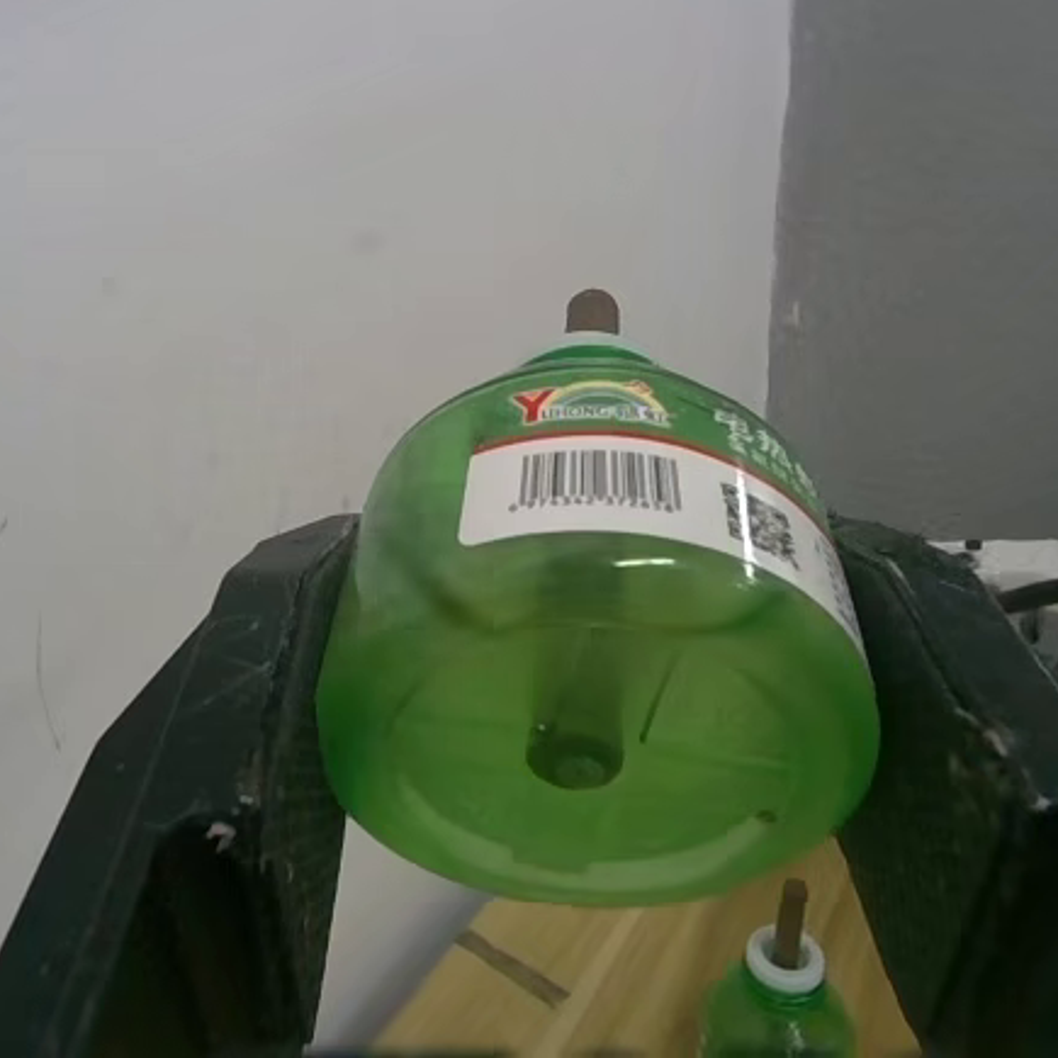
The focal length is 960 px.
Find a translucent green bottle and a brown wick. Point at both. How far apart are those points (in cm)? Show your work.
Translucent green bottle: pixel (599, 687), depth ≈ 6.8 cm
Brown wick: pixel (781, 954), depth ≈ 27.9 cm
Difference in the image plane ≈ 15.0 cm
Depth difference = 27.9 − 6.8 = 21.1 cm
Straight-line distance = √(difference in the image plane² + depth difference²) = √(15.0² + 21.1²) = 25.9 cm
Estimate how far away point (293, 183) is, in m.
0.25
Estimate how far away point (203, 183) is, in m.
0.23
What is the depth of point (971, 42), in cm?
53.9
